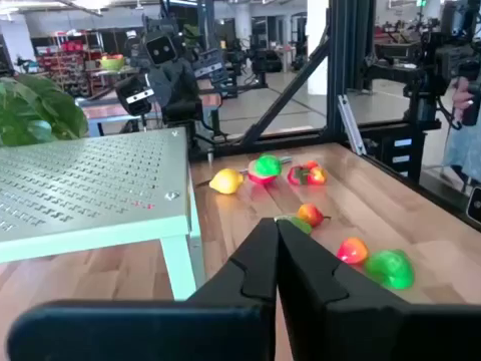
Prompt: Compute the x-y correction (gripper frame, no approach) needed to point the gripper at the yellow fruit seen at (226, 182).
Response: Left by 0.04 metres, down by 0.12 metres

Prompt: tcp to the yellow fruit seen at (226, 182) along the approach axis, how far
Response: 0.38 metres

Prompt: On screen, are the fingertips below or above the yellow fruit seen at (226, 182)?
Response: Below

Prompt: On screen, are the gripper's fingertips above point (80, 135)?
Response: No

